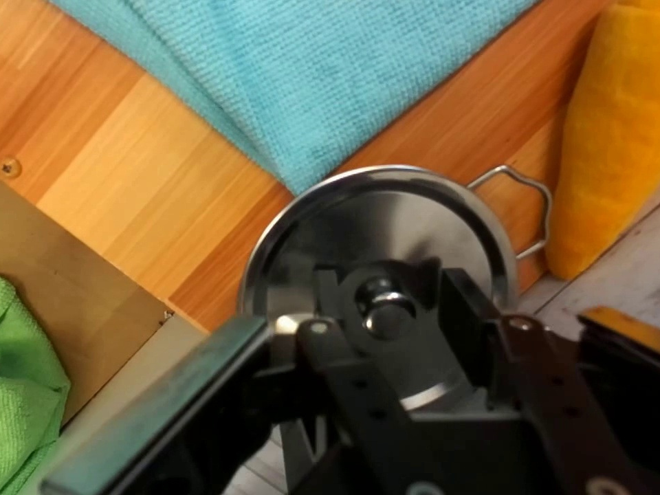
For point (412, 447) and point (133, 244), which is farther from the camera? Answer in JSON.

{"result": "point (133, 244)"}

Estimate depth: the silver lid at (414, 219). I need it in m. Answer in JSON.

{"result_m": 0.18}

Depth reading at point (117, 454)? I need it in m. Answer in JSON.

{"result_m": 0.08}

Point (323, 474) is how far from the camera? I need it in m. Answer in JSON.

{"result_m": 0.08}

